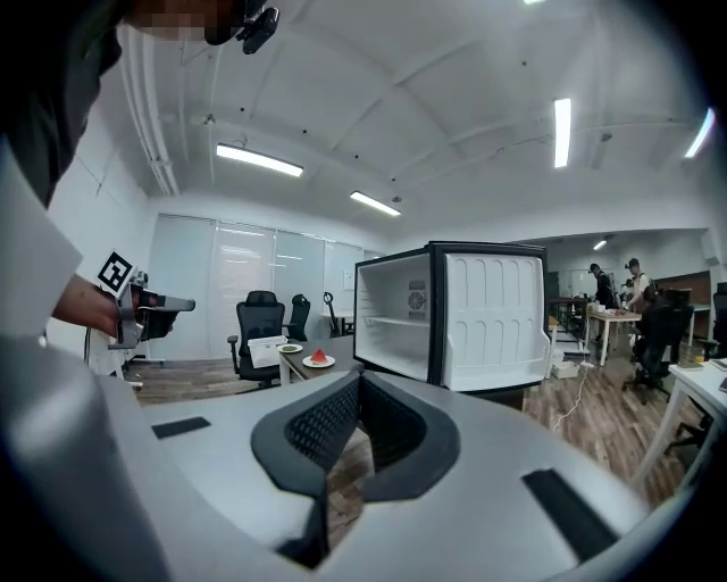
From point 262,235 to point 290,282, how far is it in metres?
1.060

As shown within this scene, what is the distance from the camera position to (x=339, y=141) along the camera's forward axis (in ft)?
8.161

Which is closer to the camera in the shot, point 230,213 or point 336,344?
point 336,344

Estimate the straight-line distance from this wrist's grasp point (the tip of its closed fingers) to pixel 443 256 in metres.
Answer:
0.450

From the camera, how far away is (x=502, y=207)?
2755 millimetres

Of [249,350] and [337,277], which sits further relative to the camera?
[337,277]

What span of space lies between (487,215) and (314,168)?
373.0 centimetres

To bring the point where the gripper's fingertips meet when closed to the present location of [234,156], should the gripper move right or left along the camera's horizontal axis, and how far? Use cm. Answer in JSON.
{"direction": "left", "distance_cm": 167.3}

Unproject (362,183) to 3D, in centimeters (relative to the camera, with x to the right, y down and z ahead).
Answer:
(-2.1, -236.3, 350.2)

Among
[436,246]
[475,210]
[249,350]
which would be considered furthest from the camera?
[475,210]

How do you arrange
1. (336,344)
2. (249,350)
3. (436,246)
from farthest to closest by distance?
(249,350), (336,344), (436,246)

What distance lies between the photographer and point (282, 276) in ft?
10.367

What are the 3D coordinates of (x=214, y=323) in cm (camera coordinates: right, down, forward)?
(-252.7, 58.6, 232.5)

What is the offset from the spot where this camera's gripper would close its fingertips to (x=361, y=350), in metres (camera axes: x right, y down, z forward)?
(-0.003, 0.246, 0.693)

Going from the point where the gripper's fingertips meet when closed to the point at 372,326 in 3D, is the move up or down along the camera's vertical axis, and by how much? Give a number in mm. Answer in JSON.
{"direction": "down", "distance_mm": 138}

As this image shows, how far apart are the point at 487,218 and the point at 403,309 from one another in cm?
361.4

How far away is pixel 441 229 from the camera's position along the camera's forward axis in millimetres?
3872

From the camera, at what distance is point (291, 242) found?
3317 millimetres

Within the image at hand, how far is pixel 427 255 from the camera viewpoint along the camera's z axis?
540 mm

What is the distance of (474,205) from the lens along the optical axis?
319.9cm

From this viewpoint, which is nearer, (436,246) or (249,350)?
(436,246)

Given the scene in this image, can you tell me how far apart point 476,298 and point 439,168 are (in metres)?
3.880

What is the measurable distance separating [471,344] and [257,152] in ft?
9.385

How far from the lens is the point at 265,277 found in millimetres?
2957

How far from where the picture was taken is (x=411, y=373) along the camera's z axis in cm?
56.6

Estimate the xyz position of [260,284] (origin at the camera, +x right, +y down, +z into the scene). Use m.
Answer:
(-1.907, -0.073, 2.894)

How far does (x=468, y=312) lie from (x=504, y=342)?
0.163m
